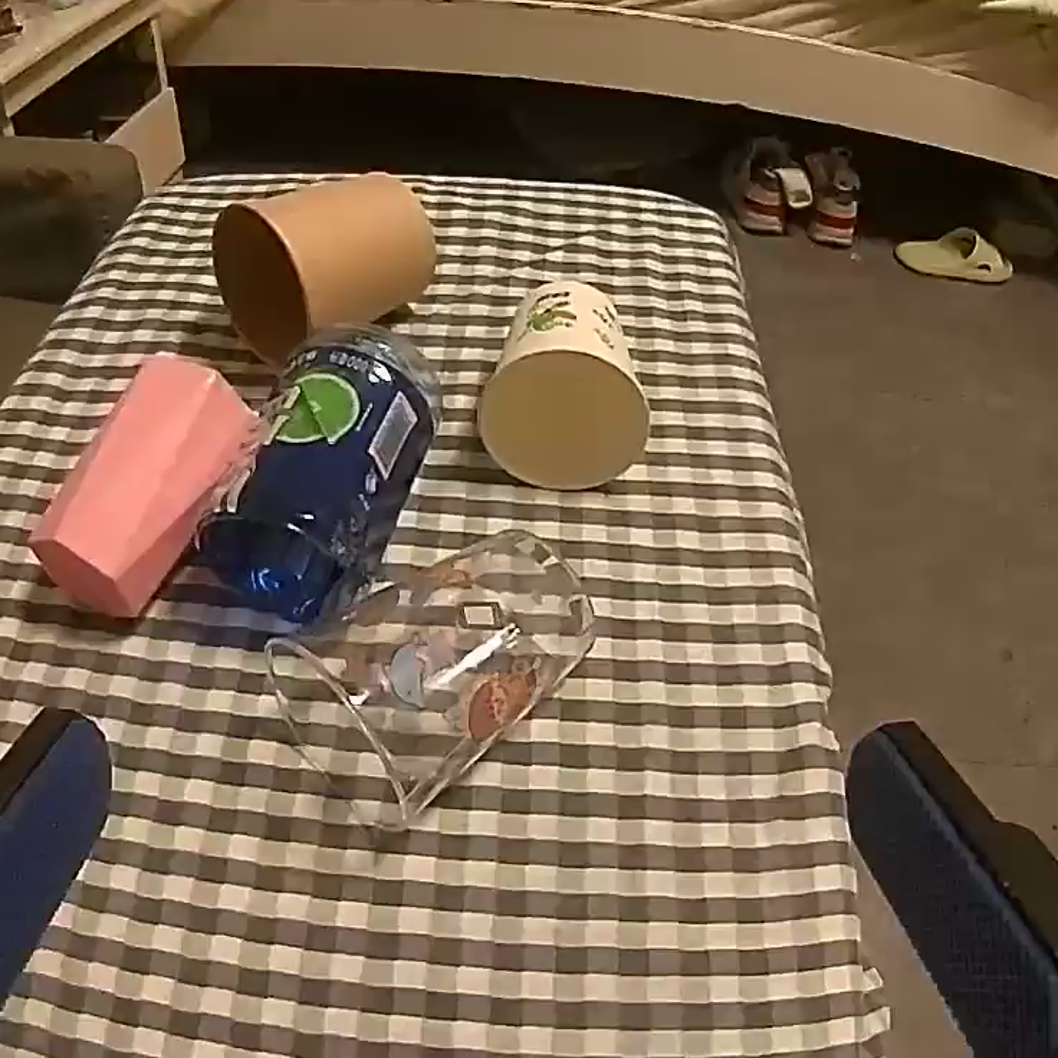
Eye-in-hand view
Measuring x from the photo's centre, increasing to the right, is the blue cup at column 341, row 479's horizontal error negative or positive? -> negative
Reading the scene left to right like a line of text, which comes first, the brown cup at column 327, row 263 or the white cup at column 571, row 393? -> the brown cup
When the blue cup at column 341, row 479 is dragged toward the photo's centre, which side of it leads, left or right? -> right
If this photo were cropped to just its right half, would most of the pink cup at column 140, row 508 survive the crop? -> no
An arm moving in from the image's right side grabs the first object it reaches horizontally. Which is it, the brown cup at column 327, row 263 or the pink cup at column 140, row 508? -> the brown cup
